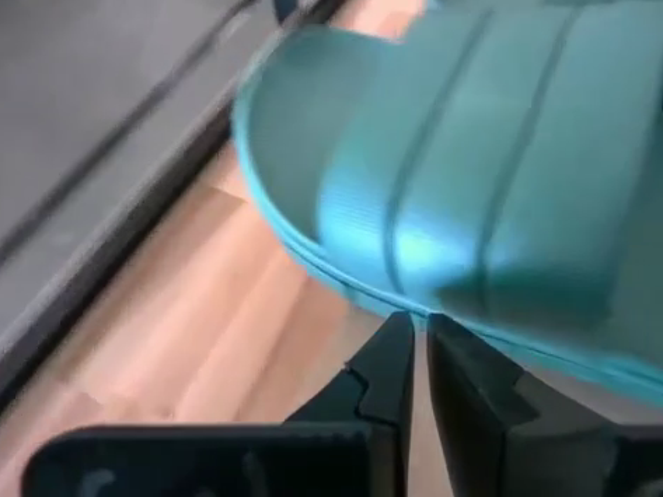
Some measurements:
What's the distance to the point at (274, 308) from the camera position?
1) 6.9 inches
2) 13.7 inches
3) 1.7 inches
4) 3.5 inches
2
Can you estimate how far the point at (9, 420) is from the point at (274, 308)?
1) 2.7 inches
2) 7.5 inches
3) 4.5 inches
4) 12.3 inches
2
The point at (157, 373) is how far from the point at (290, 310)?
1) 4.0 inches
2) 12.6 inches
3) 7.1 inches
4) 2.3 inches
1
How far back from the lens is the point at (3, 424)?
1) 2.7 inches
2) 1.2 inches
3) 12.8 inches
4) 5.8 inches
3
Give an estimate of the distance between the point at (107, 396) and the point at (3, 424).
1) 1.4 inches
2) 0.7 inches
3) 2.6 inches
3
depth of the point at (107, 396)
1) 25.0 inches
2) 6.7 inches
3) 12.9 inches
3
